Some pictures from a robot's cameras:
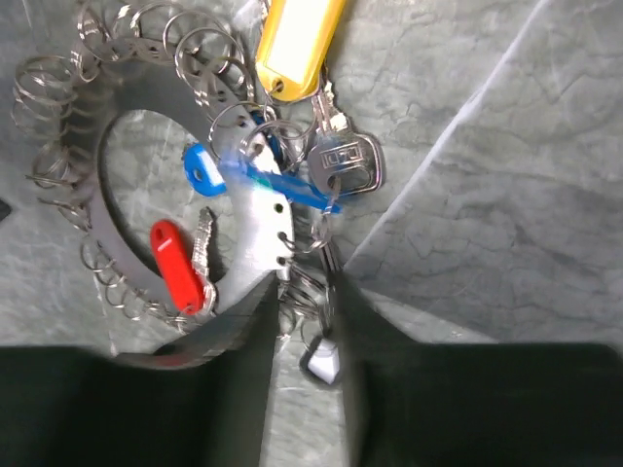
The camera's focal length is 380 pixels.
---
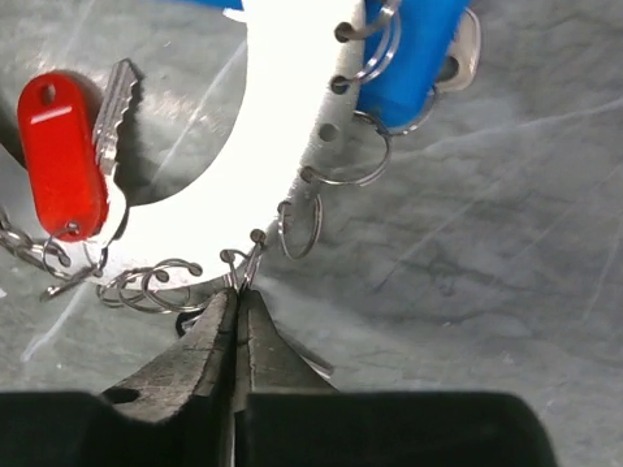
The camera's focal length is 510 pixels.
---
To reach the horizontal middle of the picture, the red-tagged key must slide right.
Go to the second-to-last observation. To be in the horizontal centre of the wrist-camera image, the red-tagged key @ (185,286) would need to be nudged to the right.
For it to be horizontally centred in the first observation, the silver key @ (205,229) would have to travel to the right.
